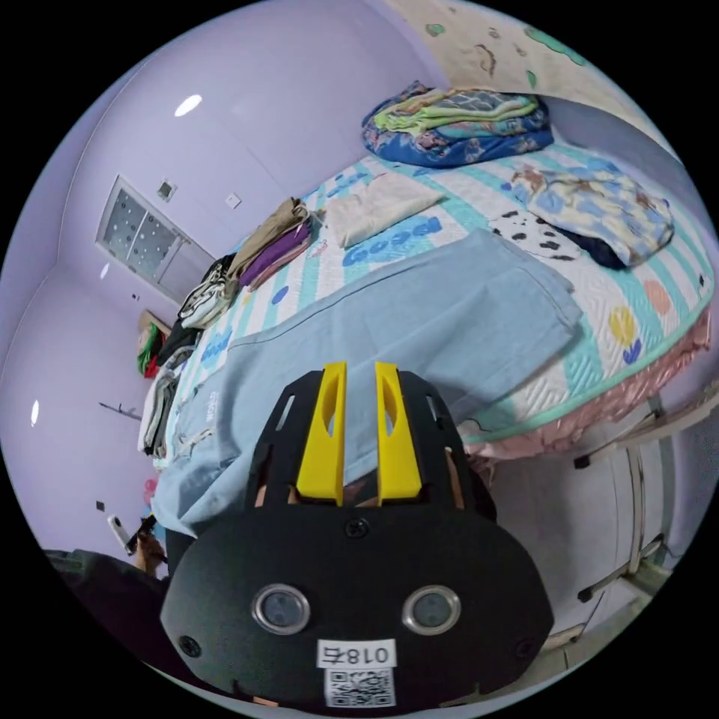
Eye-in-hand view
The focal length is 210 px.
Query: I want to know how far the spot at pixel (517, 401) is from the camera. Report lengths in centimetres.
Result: 19.9 cm
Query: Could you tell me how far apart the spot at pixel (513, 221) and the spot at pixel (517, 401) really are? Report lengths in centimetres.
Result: 35.6 cm
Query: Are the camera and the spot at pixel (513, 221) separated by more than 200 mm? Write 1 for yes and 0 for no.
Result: 1
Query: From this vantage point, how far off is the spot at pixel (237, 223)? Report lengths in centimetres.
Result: 128.2 cm
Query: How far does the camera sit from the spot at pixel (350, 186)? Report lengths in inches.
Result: 31.7 in
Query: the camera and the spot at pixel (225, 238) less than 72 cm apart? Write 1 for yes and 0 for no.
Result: 0
